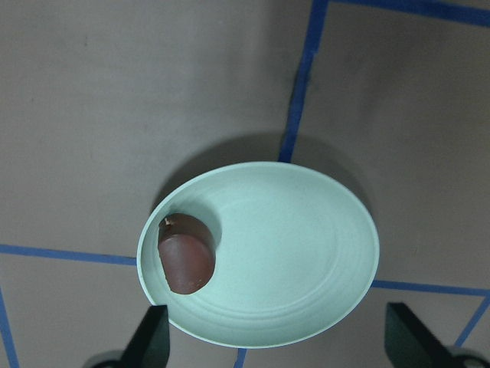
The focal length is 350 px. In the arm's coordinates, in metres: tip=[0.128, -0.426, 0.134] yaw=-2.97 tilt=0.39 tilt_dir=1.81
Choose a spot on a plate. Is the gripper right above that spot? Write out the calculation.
Plate: pixel (295, 235)
Going straight down, the gripper lands at: (258, 180)
Gap right in the picture ≈ 0.033 m
Gap up in the picture ≈ -0.057 m
Picture right, in the arm's axes = (cos(yaw), sin(yaw)) = (cos(-2.97), sin(-2.97)) = (-0.985, -0.171)
Picture up, in the arm's axes = (-sin(yaw), cos(yaw)) = (0.171, -0.985)
Move = gap right × picture right + gap up × picture up = 0.033 × (-0.985, -0.171) + (-0.057) × (0.171, -0.985) = (-0.042, 0.051) m
New position = tip + move = (0.128, -0.426) + (-0.042, 0.051) = (0.086, -0.375) m
Length of the move = √((-0.042)² + 0.051²) = 0.066 m
Lined up (within 0.02 m)? 0.066 ≥ 0.02, so no
